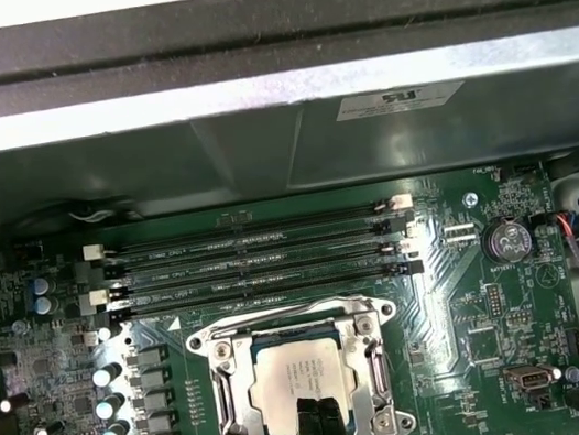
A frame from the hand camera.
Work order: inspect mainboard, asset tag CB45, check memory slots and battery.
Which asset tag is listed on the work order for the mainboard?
CB45
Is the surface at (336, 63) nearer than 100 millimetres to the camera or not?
yes
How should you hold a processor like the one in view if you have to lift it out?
Gently by its edges, without touching the contacts
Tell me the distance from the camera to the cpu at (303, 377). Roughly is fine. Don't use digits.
two hundred millimetres
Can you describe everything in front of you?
A green circuit board sits inside a metal computer case, with a row of long, dark memory slots across it. Below the slots is a square metal processor in a silver frame, partly covered by something dark at the bottom edge of the view. A round battery is on the right side of the board, and small electronic parts are scattered around.
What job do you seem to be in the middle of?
Working on a computer's processor socket
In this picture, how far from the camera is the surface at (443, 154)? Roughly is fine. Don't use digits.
one hundred ninety-three millimetres
